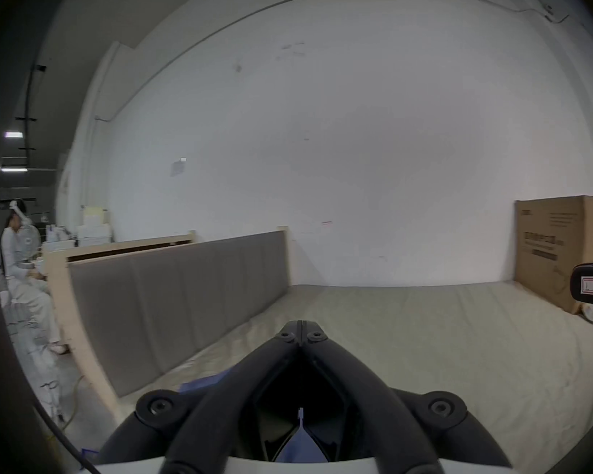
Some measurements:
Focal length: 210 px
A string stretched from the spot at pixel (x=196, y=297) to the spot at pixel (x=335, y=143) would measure 108.5 cm.
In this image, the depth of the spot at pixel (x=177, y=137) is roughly 163.8 cm.
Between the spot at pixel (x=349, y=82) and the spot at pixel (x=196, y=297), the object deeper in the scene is the spot at pixel (x=349, y=82).
